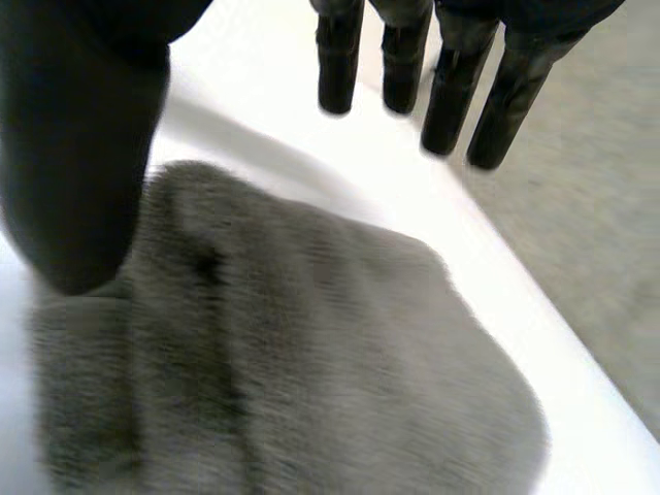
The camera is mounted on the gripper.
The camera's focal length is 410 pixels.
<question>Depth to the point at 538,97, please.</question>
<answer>I'd say 0.72 m.</answer>
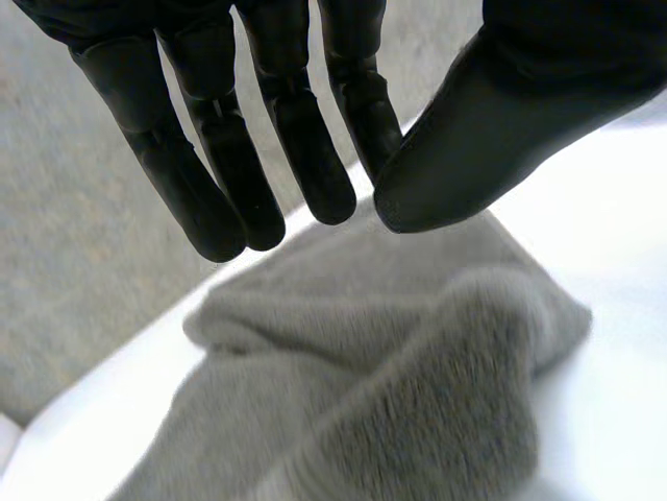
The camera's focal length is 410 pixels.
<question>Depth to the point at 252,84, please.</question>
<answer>I'd say 0.72 m.</answer>
